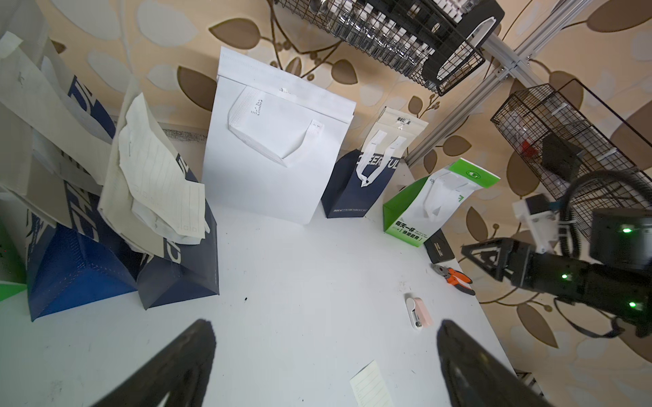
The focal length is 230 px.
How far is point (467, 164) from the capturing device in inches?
18.86

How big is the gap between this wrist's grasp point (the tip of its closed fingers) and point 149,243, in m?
0.177

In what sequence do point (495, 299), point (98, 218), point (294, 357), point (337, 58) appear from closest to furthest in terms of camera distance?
point (98, 218)
point (294, 357)
point (337, 58)
point (495, 299)

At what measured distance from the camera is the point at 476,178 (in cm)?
51.1

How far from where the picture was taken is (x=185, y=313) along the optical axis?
342 mm

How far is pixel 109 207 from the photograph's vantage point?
15.2cm

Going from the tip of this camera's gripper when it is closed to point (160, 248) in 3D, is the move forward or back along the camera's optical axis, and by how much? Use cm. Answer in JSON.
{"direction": "forward", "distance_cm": 11.0}

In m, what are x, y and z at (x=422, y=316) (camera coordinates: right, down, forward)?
(0.218, 0.238, 0.511)

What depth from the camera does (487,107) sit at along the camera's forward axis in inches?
28.98

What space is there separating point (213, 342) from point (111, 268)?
0.893 feet

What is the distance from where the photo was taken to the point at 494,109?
71.9cm

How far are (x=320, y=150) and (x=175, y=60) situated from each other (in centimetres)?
30.3

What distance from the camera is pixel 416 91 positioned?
2.171 feet

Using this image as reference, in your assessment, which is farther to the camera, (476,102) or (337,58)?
(476,102)

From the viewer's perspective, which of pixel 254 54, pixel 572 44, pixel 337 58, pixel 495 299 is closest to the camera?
pixel 254 54

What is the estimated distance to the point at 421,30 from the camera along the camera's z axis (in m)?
0.340

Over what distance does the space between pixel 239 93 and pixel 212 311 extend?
0.322m

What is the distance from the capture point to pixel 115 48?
37.3cm

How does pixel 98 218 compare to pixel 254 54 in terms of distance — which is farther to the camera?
pixel 254 54

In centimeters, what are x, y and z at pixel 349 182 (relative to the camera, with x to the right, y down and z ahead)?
(5.3, -4.1, 48.8)

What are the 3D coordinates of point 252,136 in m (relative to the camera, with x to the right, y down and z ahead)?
(-0.124, -0.105, 0.387)

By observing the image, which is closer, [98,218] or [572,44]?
[98,218]

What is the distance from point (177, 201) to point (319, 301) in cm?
31.4

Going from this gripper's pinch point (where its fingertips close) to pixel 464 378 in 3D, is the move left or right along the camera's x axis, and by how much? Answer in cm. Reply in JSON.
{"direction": "right", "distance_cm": 4.8}

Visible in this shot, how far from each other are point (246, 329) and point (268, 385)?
0.083m

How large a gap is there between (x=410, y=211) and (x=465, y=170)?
149mm

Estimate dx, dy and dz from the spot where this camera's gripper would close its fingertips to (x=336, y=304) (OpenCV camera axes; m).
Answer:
(0.022, 0.143, 0.366)
